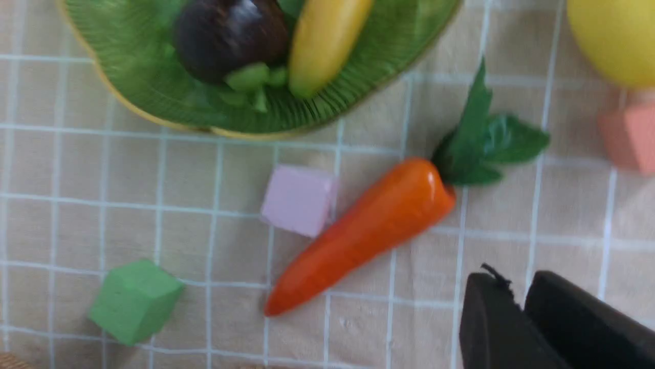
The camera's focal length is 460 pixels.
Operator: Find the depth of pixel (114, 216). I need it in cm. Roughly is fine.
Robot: Depth: 33 centimetres.
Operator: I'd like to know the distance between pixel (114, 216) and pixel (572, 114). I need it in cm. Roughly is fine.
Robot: I'd say 31 centimetres.
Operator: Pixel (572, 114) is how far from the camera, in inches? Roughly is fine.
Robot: Pixel (572, 114) sits about 11 inches away.
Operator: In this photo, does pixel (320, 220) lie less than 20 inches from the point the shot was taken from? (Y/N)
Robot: Y
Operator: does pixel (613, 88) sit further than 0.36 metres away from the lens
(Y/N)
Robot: N
